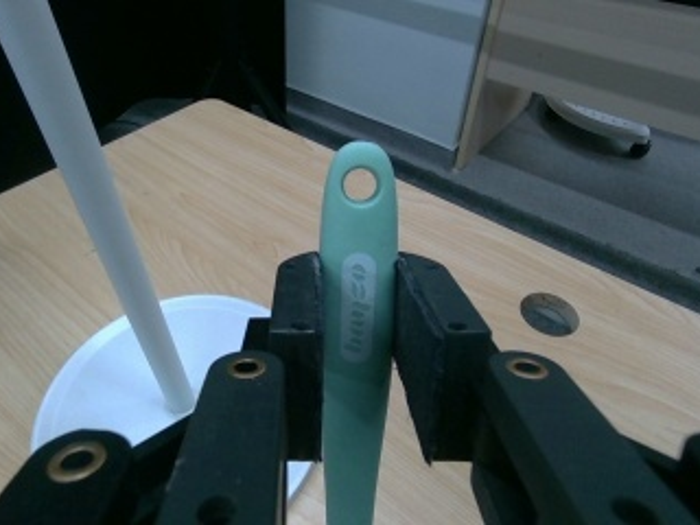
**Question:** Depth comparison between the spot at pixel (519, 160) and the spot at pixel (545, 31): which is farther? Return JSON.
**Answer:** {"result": "spot at pixel (519, 160)"}

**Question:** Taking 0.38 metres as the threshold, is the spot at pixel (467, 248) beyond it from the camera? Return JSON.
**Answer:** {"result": true}

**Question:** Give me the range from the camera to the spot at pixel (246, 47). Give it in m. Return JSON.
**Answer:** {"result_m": 1.55}

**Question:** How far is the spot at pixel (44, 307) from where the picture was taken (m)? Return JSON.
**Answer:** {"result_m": 0.41}

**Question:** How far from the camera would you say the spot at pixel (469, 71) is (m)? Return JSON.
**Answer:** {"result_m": 1.42}

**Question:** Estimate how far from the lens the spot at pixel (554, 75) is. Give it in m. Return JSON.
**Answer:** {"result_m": 1.34}

